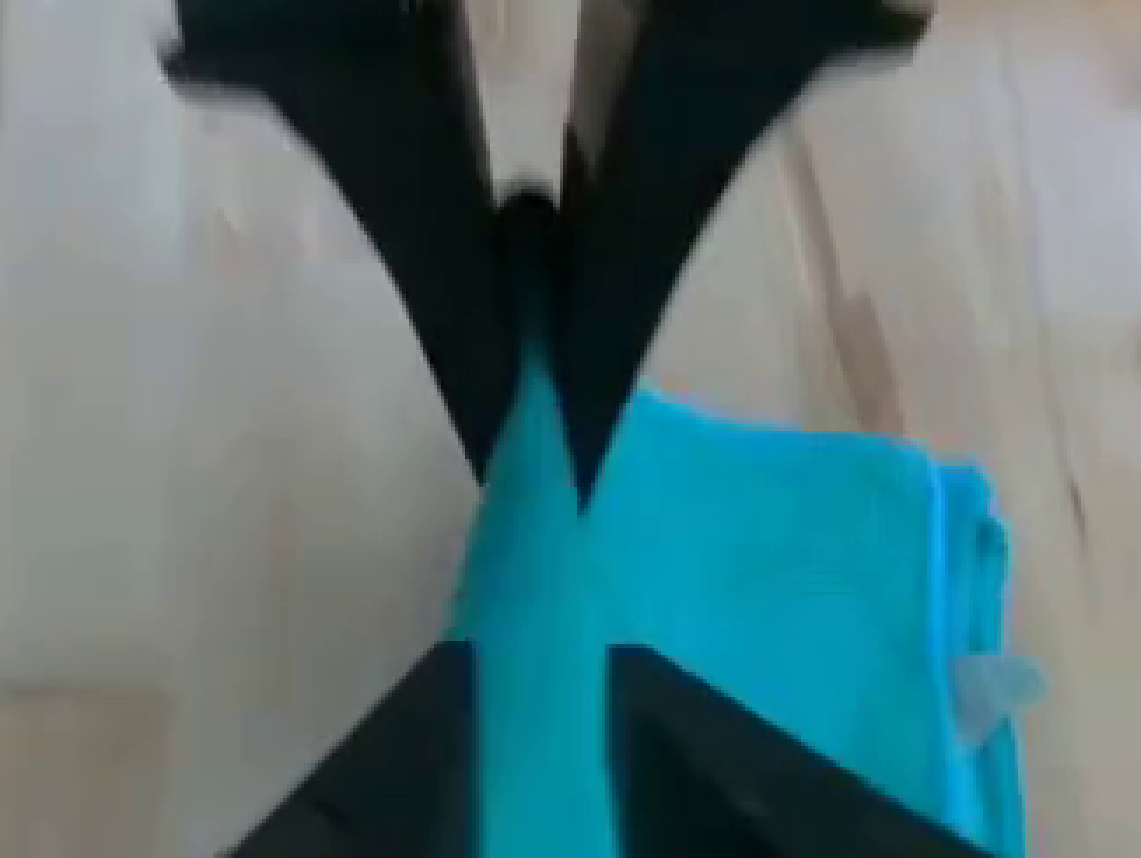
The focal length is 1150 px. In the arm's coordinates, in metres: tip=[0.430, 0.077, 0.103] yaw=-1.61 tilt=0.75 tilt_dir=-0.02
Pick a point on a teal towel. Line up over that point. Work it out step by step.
Teal towel: pixel (789, 555)
Where the gripper would land: (528, 825)
Error right in the image ≈ 0.053 m
Error up in the image ≈ 0.053 m
Image right, in the arm's axes = (cos(yaw), sin(yaw)) = (cos(-1.61), sin(-1.61)) = (-0.039, -0.999)
Image up, in the arm's axes = (-sin(yaw), cos(yaw)) = (0.999, -0.039)
Move = error right × image right + error up × image up = 0.053 × (-0.039, -0.999) + 0.053 × (0.999, -0.039) = (0.051, -0.055) m
Target = tip + move = (0.430, 0.077) + (0.051, -0.055) = (0.481, 0.022) m
Length of the move = √(0.051² + (-0.055)²) = 0.075 m
Lined up before the move (within 0.02 m)? 0.075 ≥ 0.02, so no
